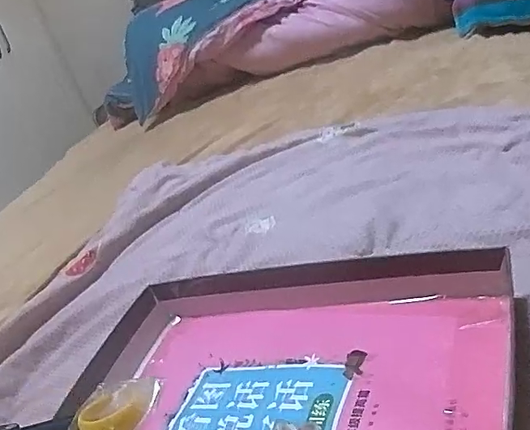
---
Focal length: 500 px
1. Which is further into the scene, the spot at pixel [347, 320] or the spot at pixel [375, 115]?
the spot at pixel [375, 115]
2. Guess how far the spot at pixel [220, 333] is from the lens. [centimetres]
around 39.2 cm
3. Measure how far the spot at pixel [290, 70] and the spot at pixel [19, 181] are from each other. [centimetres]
around 181.8 cm
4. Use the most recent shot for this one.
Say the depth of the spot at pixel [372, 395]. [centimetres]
around 27.2 cm
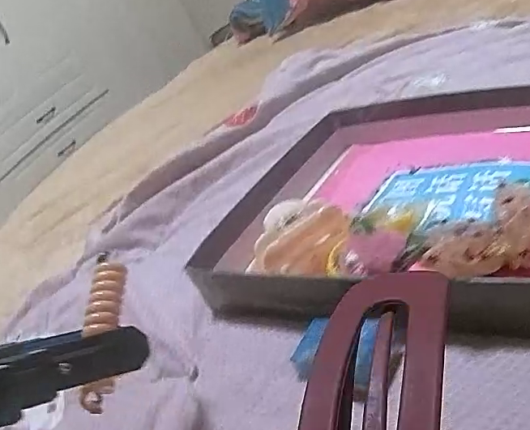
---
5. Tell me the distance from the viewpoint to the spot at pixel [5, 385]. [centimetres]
around 14.4 cm
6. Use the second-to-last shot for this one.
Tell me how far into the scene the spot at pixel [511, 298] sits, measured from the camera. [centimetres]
around 26.5 cm
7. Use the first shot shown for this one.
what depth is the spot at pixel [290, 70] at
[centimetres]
around 130.0 cm
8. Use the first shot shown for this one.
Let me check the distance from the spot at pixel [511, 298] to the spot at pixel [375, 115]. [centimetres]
around 50.2 cm
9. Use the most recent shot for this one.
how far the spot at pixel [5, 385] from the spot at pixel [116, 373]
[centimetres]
around 5.5 cm
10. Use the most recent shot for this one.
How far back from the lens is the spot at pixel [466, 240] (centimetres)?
around 22.7 cm
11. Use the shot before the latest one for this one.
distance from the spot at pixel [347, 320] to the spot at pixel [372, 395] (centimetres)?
around 7.6 cm
